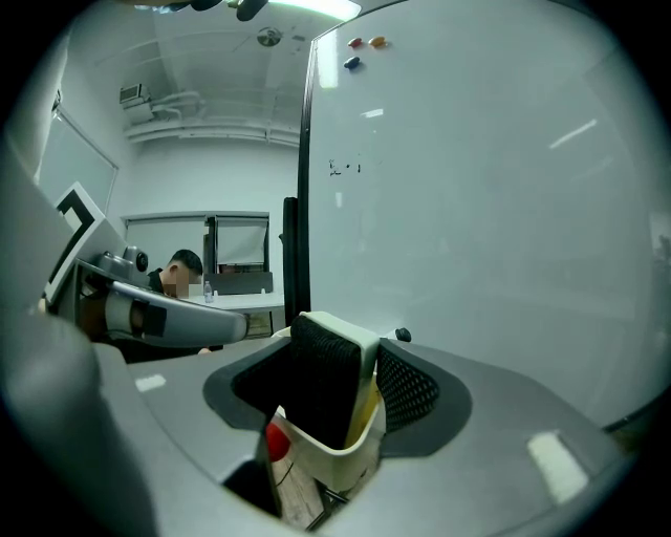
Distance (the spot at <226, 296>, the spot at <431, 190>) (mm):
1937
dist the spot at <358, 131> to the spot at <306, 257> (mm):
169
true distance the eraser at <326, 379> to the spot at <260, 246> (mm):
2235
